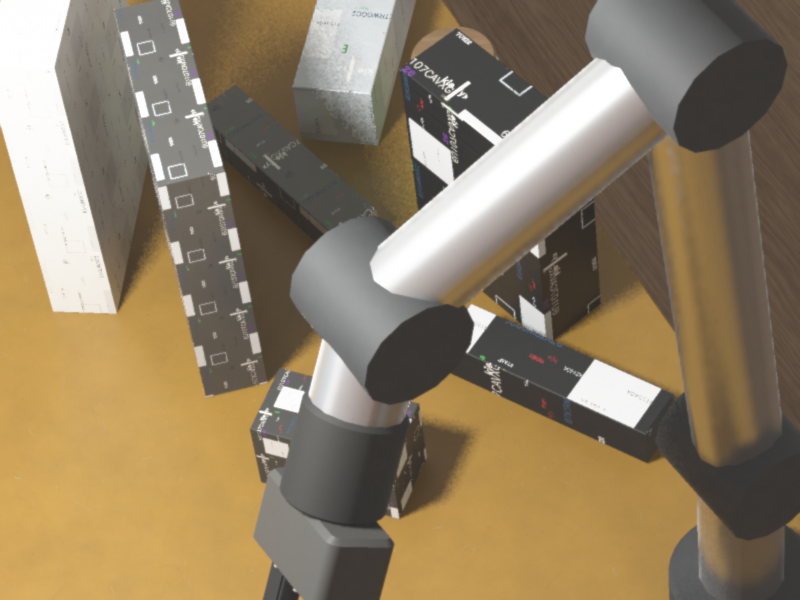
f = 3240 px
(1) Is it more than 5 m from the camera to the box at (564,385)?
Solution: nope
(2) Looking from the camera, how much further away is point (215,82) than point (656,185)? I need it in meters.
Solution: 0.81
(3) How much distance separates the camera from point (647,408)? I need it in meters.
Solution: 2.57
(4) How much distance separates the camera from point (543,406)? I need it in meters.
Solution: 2.61
